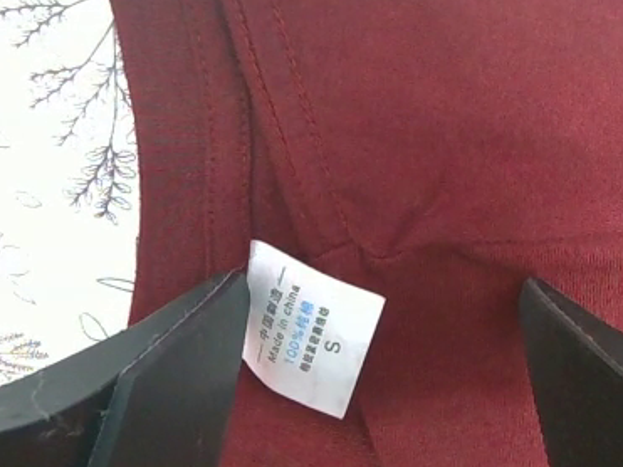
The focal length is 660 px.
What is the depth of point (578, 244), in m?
0.145
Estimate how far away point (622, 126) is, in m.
0.138
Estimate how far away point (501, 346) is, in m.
0.154
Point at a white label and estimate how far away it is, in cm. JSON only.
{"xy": [313, 323], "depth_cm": 14.8}
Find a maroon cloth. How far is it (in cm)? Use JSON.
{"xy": [454, 51], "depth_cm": 13.4}
